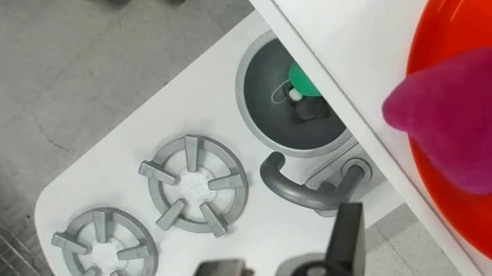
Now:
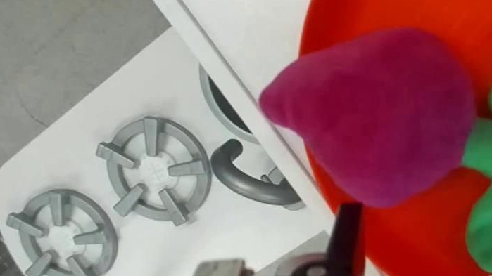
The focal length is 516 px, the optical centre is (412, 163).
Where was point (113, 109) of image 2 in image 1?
[154, 129]
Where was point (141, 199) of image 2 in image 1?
[181, 214]
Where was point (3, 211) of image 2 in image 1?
[47, 230]
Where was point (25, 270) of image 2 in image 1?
out of view
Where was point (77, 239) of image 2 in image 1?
[120, 254]
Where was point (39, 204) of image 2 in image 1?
[82, 223]
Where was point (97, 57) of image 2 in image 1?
[115, 81]
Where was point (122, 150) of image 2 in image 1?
[163, 167]
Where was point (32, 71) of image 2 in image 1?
[51, 97]
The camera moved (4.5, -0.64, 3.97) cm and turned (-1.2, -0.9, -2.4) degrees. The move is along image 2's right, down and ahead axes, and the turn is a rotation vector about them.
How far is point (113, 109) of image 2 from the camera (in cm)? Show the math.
In image 1: (154, 129)
Lens distortion: small
Without the rotation = (154, 129) rotated by (1.2, 0.9, 2.4) degrees = (165, 108)
Disparity in x = 165 - 113 = 52 px
Pixels from centre = 165 - 412 = -247 px
Depth = (focal length · move right - pixels from centre · move ahead) / disparity = (516 · 4.5 - (-247) · 3.97) / 52 = (2322 - (-980.59)) / 52 = 3302.59 / 52 = 63.5 cm
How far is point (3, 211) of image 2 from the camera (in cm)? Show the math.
In image 1: (47, 230)
Lens distortion: small
Without the rotation = (47, 230) rotated by (1.2, 0.9, 2.4) degrees = (58, 203)
Disparity in x = 58 - 3 = 55 px
Pixels from centre = 58 - 412 = -354 px
Depth = (focal length · move right - pixels from centre · move ahead) / disparity = (516 · 4.5 - (-354) · 3.97) / 55 = (2322 - (-1405.38)) / 55 = 3727.38 / 55 = 67.8 cm
